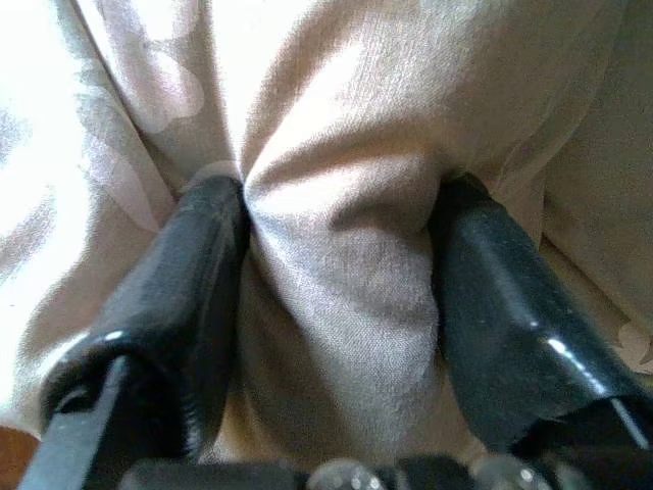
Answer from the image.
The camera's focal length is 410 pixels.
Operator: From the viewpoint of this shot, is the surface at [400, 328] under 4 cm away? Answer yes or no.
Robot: No.
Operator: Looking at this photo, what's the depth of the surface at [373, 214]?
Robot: About 6.8 cm.
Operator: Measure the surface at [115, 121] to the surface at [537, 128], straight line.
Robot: About 8.5 cm.
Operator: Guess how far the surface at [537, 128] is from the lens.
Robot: About 8.4 cm.
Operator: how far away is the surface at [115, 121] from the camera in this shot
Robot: About 7.9 cm.
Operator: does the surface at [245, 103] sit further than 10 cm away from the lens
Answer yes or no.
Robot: No.
